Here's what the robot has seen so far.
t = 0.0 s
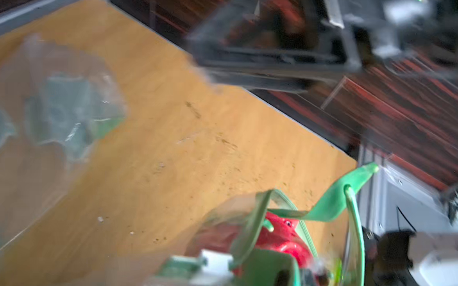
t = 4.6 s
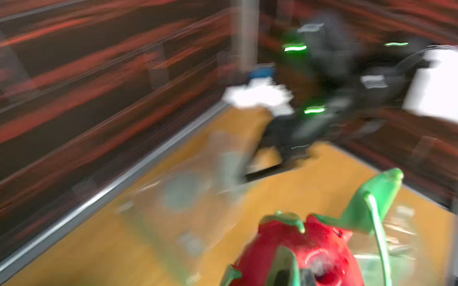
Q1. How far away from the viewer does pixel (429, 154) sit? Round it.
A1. 58 cm.

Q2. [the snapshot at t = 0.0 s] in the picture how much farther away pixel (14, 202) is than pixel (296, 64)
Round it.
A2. 28 cm.

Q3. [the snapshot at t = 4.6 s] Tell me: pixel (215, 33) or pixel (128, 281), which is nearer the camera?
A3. Pixel (128, 281).

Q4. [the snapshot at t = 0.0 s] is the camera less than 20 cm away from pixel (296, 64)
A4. Yes.

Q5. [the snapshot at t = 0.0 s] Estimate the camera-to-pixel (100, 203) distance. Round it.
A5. 43 cm.

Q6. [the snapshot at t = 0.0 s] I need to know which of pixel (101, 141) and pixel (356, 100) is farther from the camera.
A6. Pixel (356, 100).

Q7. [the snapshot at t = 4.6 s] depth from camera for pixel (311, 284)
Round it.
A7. 8 cm.

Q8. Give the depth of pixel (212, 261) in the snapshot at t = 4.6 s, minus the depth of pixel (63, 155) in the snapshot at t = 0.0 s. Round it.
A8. 12 cm.

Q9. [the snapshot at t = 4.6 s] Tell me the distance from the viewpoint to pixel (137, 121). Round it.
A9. 68 cm.

